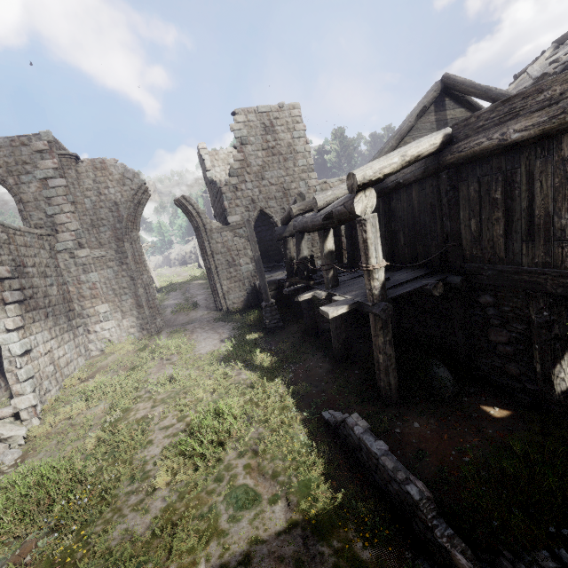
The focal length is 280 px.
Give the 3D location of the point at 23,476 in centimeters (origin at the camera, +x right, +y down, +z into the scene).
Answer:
(-563, 415, 614)

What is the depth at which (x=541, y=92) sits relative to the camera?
4328 mm

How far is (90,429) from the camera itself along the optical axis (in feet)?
25.9

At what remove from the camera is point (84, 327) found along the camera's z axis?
45.8 feet

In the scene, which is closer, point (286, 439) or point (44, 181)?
point (286, 439)

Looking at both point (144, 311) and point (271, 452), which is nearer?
point (271, 452)

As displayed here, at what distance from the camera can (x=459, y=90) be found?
1067 cm

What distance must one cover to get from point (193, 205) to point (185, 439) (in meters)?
12.3

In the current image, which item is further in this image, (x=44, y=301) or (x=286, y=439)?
(x=44, y=301)

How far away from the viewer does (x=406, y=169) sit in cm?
721

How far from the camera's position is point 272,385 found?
7.82m

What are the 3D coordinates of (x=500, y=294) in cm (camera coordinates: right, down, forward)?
(427, 20, 559)

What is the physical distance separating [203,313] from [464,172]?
1433 centimetres

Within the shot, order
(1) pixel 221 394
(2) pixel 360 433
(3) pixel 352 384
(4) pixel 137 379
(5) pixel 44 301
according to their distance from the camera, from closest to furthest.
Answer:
(2) pixel 360 433 → (3) pixel 352 384 → (1) pixel 221 394 → (4) pixel 137 379 → (5) pixel 44 301

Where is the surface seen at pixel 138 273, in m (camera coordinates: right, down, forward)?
(-7.61, -0.53, 14.81)

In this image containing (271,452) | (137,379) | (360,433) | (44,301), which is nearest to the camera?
(360,433)

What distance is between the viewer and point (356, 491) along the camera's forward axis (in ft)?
15.1

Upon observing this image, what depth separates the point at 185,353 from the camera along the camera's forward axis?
37.4 feet

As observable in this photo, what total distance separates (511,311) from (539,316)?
0.53m

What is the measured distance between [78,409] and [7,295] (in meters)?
4.36

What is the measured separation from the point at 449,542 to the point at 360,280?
5.81 m

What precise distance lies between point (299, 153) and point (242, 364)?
44.7 ft

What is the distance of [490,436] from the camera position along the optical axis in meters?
4.93
